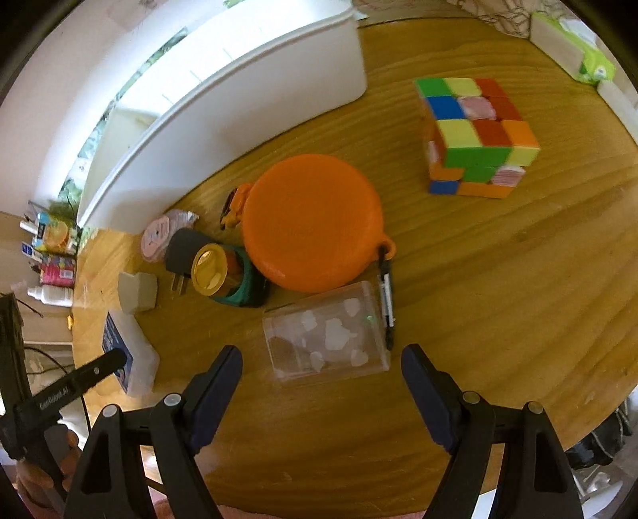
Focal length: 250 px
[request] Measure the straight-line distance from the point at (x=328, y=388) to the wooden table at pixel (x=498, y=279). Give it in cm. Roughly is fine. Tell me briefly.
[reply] Estimated: 12 centimeters.
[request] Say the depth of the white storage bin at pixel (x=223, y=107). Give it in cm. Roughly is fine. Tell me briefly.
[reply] Maybe 12 centimeters.
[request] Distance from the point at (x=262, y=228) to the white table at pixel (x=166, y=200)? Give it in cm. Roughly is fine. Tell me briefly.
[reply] I don't see a white table.
